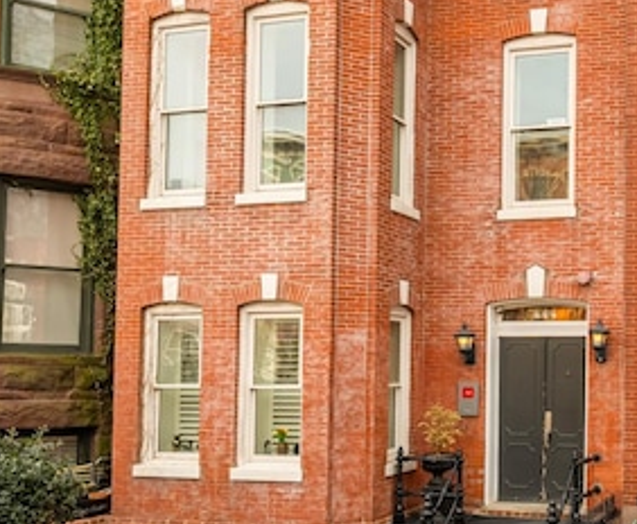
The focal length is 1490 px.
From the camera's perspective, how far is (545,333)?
744 inches

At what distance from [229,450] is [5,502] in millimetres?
4576

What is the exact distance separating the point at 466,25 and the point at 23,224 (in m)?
6.48

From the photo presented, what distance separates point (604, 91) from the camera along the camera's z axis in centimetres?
1858

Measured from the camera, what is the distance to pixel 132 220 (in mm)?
18874

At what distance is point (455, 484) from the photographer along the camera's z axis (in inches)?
713

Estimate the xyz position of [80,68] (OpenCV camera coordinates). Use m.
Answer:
(-3.25, -2.63, 20.17)

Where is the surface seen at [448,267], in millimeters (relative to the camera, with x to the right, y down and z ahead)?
(1684, 70, 19295)

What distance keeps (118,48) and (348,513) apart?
23.6 feet

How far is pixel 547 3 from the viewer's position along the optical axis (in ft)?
62.2

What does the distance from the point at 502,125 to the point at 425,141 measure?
104 centimetres

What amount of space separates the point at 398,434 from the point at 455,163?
357cm

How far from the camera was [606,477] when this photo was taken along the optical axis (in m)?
18.2

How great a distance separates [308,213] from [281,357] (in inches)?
71.4

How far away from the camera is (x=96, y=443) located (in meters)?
20.5

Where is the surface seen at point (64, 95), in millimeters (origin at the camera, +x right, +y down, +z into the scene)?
(-3451, -2254, 20115)

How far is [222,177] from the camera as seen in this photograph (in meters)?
18.2

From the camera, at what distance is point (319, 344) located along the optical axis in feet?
57.5
